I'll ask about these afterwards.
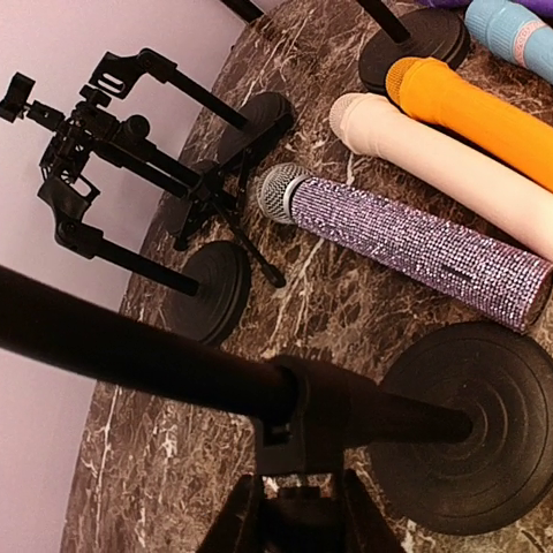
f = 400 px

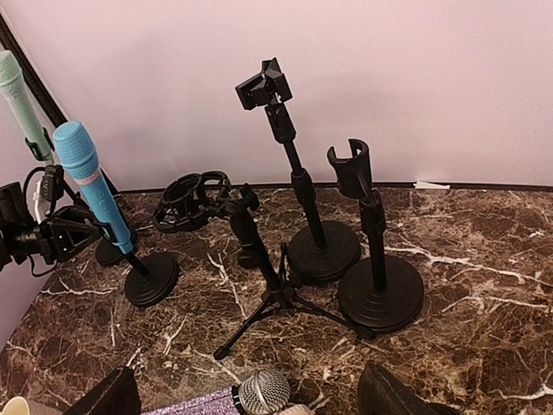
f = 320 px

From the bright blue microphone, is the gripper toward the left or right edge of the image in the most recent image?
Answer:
right
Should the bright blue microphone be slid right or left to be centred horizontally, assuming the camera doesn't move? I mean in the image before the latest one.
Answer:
left
